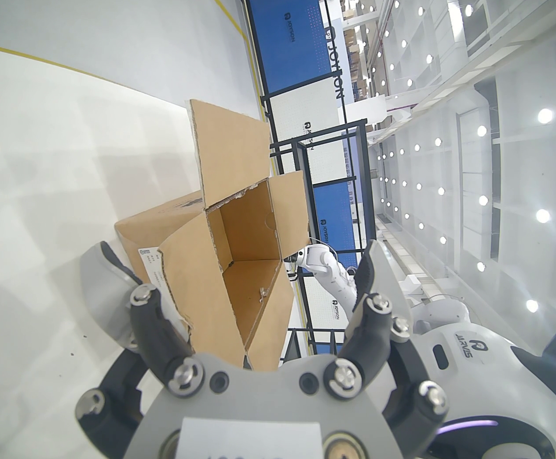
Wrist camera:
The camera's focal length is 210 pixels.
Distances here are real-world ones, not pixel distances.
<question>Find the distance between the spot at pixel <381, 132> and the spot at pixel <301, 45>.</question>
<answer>About 342.7 cm</answer>
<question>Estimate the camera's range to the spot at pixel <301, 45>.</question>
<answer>About 279.7 cm</answer>
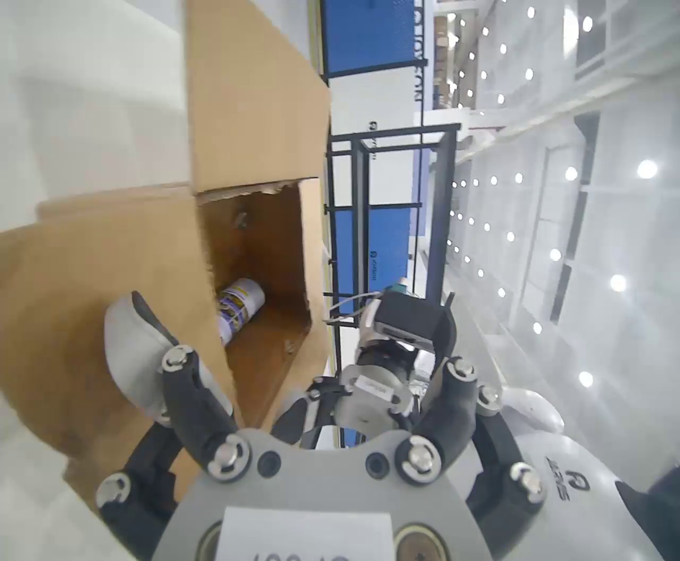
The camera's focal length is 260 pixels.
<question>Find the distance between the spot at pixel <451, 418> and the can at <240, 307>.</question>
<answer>About 34.7 cm</answer>
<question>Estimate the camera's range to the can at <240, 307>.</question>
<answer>About 37.5 cm</answer>
